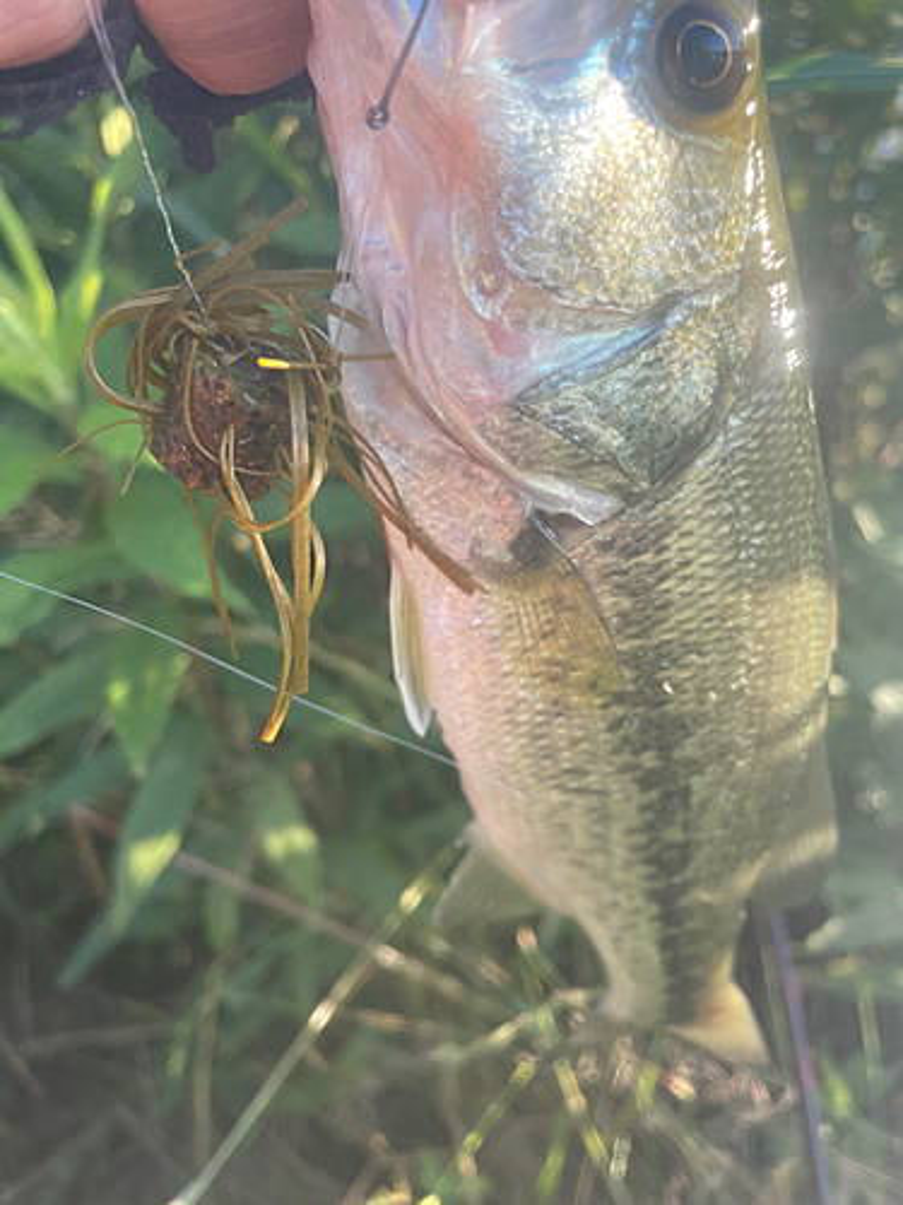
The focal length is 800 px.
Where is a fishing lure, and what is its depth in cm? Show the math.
Location: (254, 420)
Endpoints: (181, 261), (307, 685)
Span in the image = sqrt((307 - 181)^2 + (685 - 261)^2) = 442 px
Real span: about 5.5 cm
Distance from the camera = focal length * real span / span in the image = 800 * 5.5 / 442 = 10.0 cm
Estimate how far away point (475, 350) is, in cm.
10.7
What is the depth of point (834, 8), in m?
0.131
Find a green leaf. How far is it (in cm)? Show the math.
Location: (157, 818)
Endpoints: (114, 929), (193, 724)
Span in the image = sqrt((193 - 114)^2 + (929 - 724)^2) = 220 px
Real span: about 5.3 cm
Distance from the camera = focal length * real span / span in the image = 800 * 5.3 / 220 = 19.3 cm
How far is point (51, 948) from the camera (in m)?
0.265
